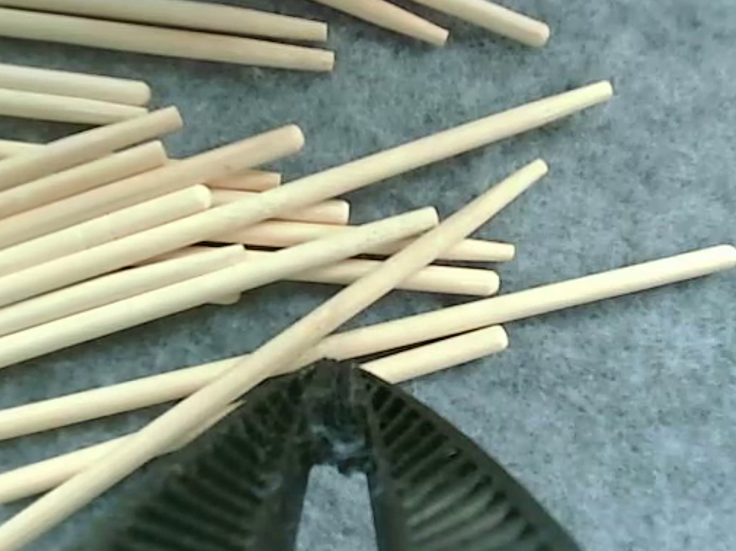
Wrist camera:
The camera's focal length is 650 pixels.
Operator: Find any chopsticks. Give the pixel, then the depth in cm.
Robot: x=120, y=246, 13 cm
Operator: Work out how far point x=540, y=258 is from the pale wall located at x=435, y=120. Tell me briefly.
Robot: I don't see the pale wall anywhere in the frame.
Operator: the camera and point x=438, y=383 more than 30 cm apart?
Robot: no
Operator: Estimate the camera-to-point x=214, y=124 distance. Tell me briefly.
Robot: 15 cm or so.
